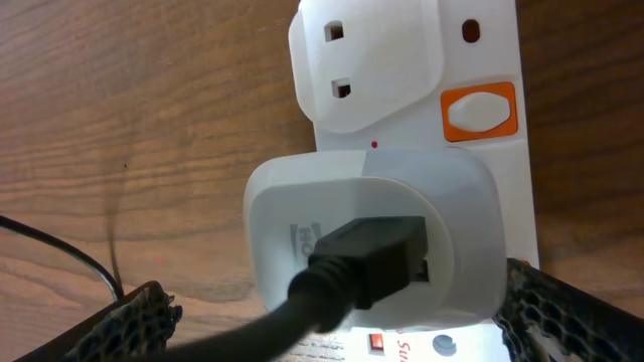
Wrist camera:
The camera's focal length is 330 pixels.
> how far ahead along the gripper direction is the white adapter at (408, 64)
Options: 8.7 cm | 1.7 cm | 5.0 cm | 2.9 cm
2.9 cm
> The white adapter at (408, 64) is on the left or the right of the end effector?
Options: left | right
right
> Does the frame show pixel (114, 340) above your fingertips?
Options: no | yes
no
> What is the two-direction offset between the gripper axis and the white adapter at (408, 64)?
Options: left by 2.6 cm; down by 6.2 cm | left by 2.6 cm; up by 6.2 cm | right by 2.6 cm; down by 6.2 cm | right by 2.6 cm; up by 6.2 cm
right by 2.6 cm; up by 6.2 cm
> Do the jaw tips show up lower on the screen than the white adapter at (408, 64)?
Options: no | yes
yes
